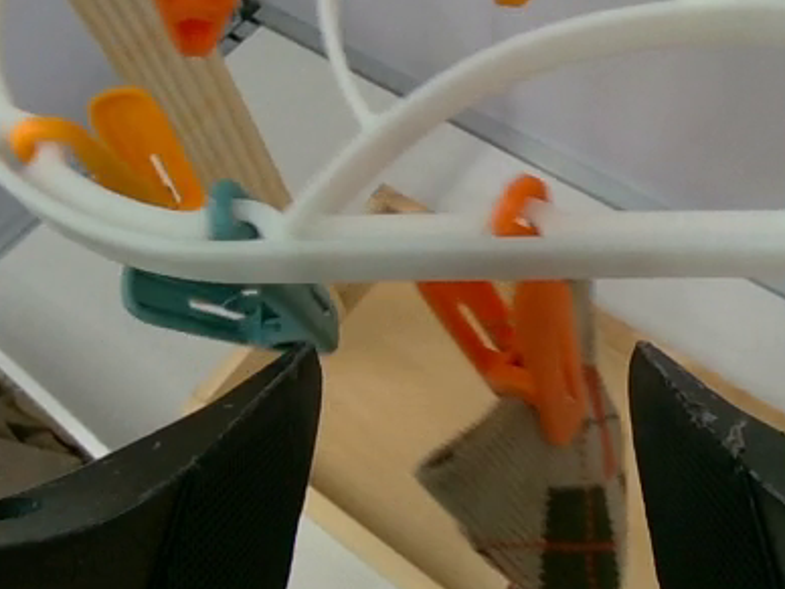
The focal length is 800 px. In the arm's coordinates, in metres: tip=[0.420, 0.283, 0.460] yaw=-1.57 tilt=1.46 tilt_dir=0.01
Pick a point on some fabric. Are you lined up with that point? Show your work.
Fabric: at (539, 507)
Spot straight below the gripper: (480, 414)
Gap right in the picture ~ 0.013 m
Gap up in the picture ~ -0.015 m
Picture right, in the arm's axes = (cos(yaw), sin(yaw)) = (cos(-1.57), sin(-1.57)) = (0.001, -1.000)
Picture up, in the arm's axes = (-sin(yaw), cos(yaw)) = (1.000, 0.001)
Move = gap right * picture right + gap up * picture up = 0.013 * (0.001, -1.000) + (-0.015) * (1.000, 0.001) = (-0.015, -0.013) m
Goal = tip + move = (0.420, 0.283) + (-0.015, -0.013) = (0.405, 0.270) m
Length of the move = sqrt((-0.015)**2 + (-0.013)**2) = 0.01985 m
Lined up (within 0.02 m)? 0.01985 < 0.02, so yes
